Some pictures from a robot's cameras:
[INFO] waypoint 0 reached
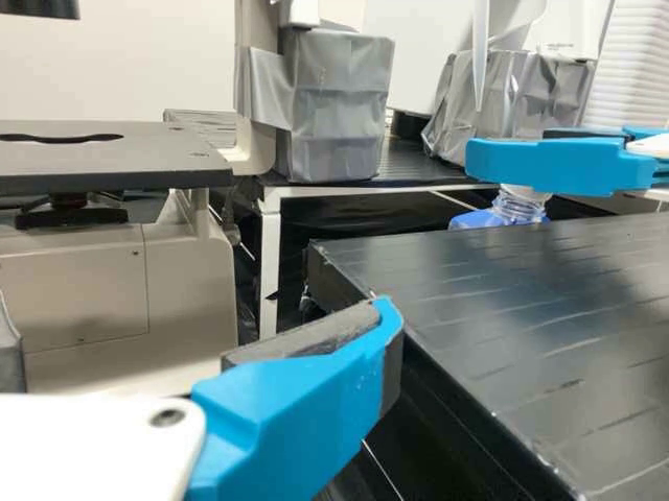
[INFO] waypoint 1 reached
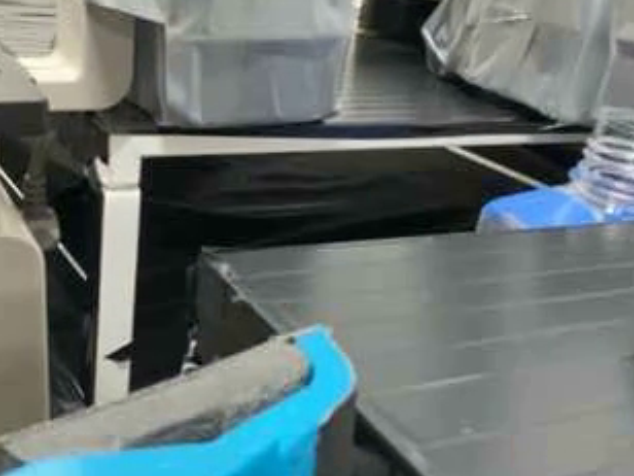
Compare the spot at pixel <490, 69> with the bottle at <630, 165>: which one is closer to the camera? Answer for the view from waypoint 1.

the bottle at <630, 165>

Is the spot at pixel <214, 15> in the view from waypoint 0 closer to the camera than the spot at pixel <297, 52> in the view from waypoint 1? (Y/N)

N

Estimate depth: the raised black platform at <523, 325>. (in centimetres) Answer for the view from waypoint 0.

18.5 cm

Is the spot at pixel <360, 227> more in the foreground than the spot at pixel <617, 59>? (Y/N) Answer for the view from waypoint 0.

N

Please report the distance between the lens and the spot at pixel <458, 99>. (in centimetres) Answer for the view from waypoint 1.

48.7 cm

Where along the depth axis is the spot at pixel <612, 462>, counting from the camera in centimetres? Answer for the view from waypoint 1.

17.4 cm

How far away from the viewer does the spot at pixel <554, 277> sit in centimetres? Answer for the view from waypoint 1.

25.9 cm

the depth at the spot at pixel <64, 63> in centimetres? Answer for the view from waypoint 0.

83.8 cm

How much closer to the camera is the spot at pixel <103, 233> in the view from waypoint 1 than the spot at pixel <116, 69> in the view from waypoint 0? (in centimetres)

50.6 cm

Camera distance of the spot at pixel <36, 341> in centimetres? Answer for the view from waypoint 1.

34.2 cm

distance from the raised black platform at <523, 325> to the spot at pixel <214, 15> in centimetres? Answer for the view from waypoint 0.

92.2 cm

